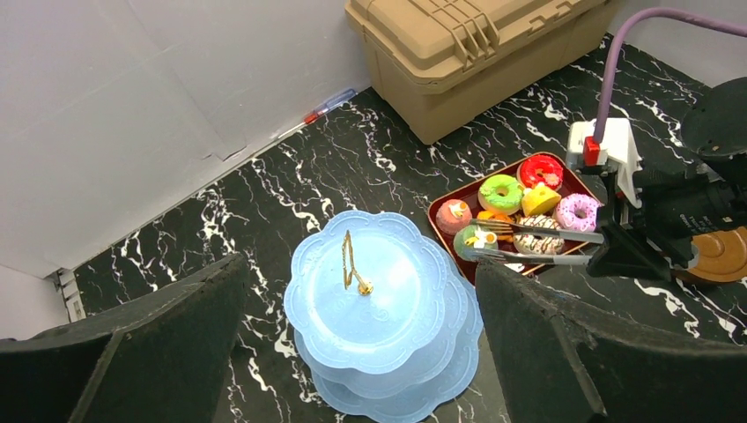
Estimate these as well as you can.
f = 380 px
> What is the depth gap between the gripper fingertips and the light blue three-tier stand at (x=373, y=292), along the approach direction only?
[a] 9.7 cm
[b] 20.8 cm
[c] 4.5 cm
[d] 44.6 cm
a
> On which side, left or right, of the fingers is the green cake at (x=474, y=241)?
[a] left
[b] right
b
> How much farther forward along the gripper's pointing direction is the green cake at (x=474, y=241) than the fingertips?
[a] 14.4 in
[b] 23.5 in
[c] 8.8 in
c
